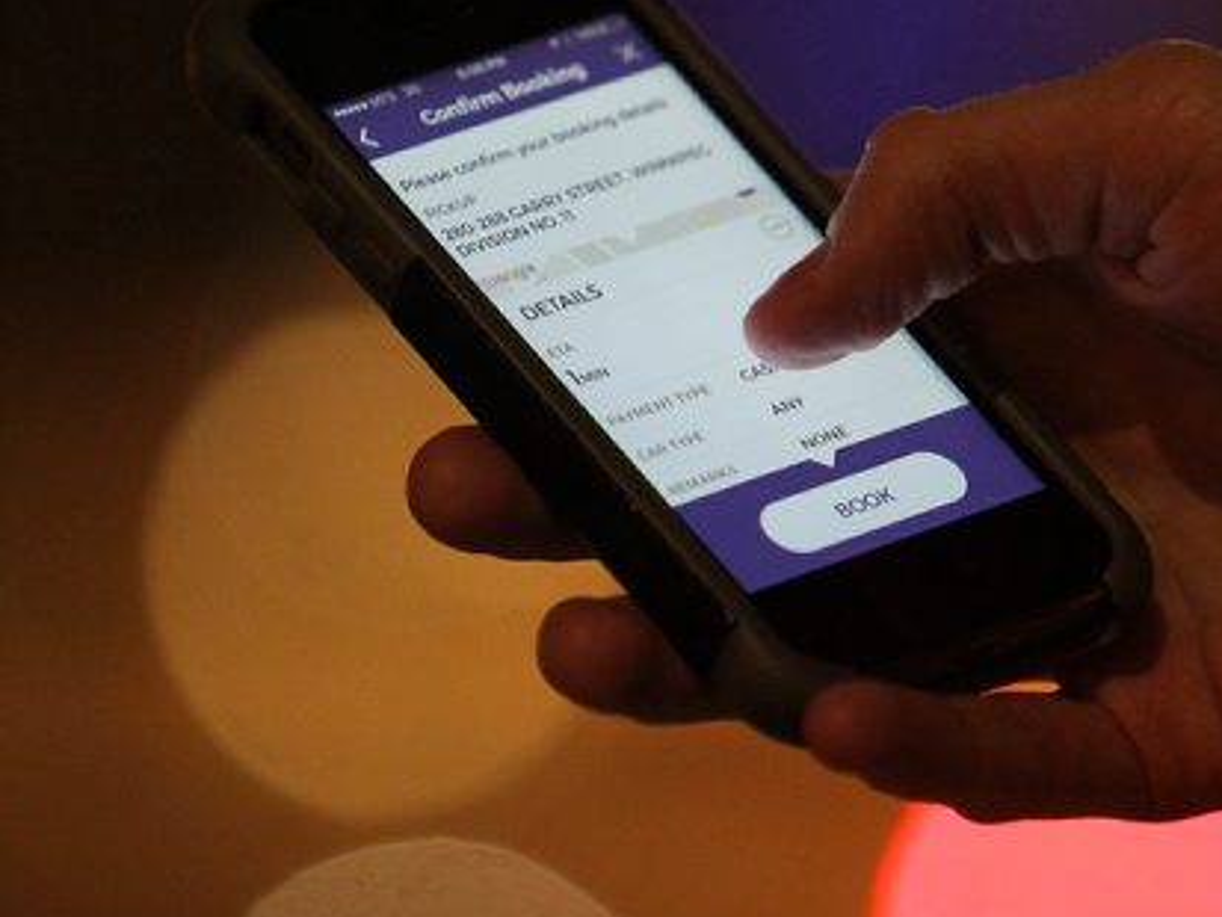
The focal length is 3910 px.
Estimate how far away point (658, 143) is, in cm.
52.6
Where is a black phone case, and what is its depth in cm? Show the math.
Pixel: (528, 386)
Endpoints: (208, 4), (1007, 678)
Apparent span = √((1007 − 208)² + (678 − 4)²) = 1045 px
Actual span ≈ 13.4 cm
Depth = focal length × actual span ÷ apparent span = 3910 × 13.4 ÷ 1045 = 50.1 cm
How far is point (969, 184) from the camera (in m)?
0.489
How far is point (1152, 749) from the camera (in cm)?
50.1
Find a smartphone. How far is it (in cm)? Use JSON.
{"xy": [643, 297], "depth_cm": 51.3}
